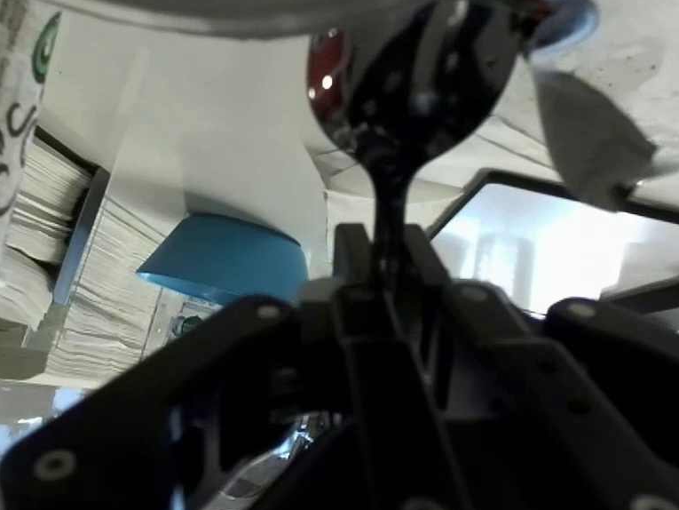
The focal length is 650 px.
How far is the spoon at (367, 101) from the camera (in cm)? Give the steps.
Physical size ~ 3.8 cm
Edges: (308, 68), (451, 148)
Apparent size = sqrt((451 - 308)**2 + (148 - 68)**2) = 164 px
Distance = focal length * physical size / apparent size = 650 * 3.8 / 164 = 15.1 cm
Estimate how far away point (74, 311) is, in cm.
63.3
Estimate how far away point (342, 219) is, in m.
0.458
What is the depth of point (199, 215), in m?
0.579
